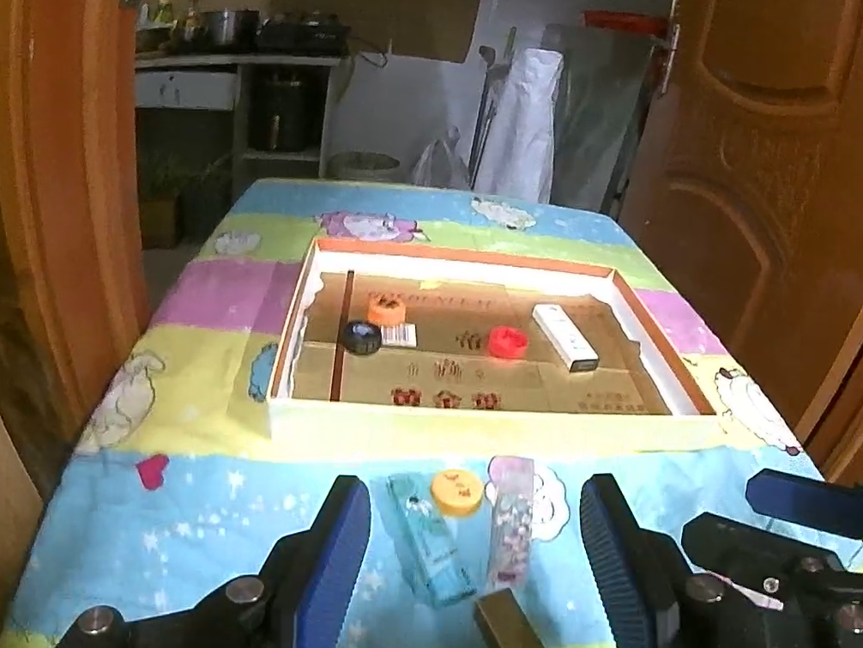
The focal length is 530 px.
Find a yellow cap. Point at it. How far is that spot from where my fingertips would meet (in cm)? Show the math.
Where the fingertips would meet: pixel (477, 487), depth ≈ 13.1 cm
Yellow cap: pixel (456, 493), depth ≈ 28.3 cm
Ahead = object depth − fingertip depth = 28.3 − 13.1 = 15.2 cm
Right of the fingertips ≈ -1.2 cm
Down from the fingertips ≈ 4.4 cm
Straight-line distance = √(ahead² + right² + down²) = √(15.2² + (-1.2)² + 4.4²) = 15.9 cm
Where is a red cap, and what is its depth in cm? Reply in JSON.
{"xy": [509, 342], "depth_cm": 41.0}
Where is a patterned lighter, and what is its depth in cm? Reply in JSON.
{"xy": [512, 527], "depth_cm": 26.0}
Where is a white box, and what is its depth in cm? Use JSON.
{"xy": [565, 336], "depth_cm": 42.8}
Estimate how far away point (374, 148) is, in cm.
215.5
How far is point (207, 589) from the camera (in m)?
0.208
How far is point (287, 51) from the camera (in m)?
1.458
